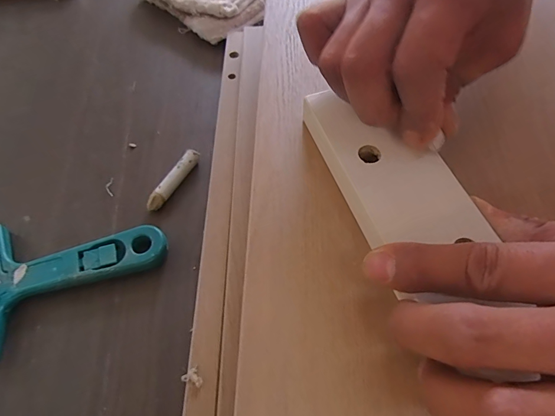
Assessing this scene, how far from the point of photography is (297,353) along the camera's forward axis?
0.543 feet

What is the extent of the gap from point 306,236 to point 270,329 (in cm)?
5.0

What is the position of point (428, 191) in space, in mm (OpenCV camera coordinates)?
(76, -8, 189)

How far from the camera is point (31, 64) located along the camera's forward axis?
0.394 metres

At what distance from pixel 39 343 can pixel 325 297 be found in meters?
0.203

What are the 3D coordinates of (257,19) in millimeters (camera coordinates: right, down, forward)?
(-23, -212, 424)

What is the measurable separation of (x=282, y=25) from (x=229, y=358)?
0.236 meters

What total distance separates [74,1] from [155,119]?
0.759ft

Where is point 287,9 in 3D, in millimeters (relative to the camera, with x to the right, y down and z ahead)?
(8, -156, 296)

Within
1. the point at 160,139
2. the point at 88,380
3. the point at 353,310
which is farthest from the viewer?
the point at 160,139

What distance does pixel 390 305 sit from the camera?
173mm

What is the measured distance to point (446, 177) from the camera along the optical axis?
189 millimetres

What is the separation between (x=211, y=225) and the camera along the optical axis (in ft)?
0.913

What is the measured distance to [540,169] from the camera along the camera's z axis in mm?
214

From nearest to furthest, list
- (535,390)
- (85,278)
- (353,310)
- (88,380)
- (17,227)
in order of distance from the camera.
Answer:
(535,390) < (353,310) < (88,380) < (85,278) < (17,227)

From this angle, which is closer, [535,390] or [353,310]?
[535,390]

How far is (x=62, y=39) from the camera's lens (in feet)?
1.360

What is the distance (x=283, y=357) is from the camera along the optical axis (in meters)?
0.164

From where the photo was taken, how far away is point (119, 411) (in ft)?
0.763

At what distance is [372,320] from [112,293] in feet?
0.625

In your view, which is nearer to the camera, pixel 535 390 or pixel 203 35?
pixel 535 390

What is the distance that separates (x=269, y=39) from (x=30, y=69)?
0.906 feet

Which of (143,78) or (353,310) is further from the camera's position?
(143,78)
